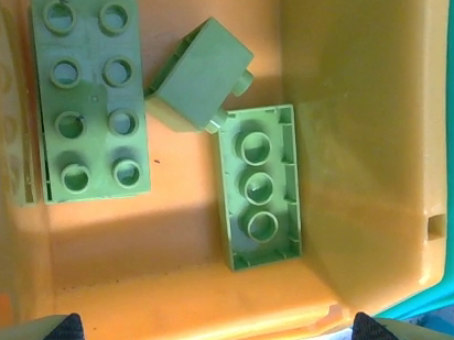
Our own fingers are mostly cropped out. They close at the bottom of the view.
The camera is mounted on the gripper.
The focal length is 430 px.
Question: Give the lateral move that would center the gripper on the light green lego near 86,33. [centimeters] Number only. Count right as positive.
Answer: -4.1

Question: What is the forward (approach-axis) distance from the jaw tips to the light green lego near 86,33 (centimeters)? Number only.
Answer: 6.8

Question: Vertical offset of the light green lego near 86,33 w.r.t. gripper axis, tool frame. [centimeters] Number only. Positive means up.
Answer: 5.4

